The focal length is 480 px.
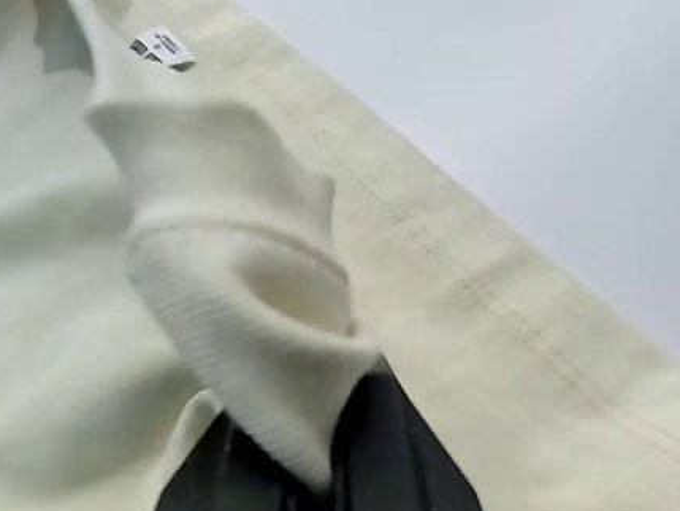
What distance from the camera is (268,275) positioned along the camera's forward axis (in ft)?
0.21

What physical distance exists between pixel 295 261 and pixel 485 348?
0.219 ft

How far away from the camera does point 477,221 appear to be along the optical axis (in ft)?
0.45

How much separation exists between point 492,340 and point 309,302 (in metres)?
0.07

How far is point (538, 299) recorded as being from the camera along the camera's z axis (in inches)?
4.70

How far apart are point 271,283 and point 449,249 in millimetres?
77

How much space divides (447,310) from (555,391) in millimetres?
31

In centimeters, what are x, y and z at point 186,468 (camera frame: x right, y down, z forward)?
(-2.0, 2.8, 5.9)

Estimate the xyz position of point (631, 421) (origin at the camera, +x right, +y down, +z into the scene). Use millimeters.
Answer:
(62, 35, 101)

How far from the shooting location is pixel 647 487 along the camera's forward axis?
93 mm

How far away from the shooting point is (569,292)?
12.0cm

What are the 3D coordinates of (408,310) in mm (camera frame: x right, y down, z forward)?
(18, 14, 124)

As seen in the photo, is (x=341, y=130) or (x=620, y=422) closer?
(x=620, y=422)

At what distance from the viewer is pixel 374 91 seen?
178 mm

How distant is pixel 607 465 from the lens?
96 millimetres

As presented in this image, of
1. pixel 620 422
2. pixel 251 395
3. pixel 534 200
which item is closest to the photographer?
pixel 251 395

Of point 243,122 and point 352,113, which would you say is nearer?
point 243,122

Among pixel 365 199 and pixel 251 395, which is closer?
pixel 251 395

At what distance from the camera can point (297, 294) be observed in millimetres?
67

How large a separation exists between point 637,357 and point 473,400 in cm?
3.7

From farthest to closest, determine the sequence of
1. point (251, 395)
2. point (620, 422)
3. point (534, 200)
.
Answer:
point (534, 200) → point (620, 422) → point (251, 395)

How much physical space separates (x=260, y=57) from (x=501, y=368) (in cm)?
14.6

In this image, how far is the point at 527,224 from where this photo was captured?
0.455ft
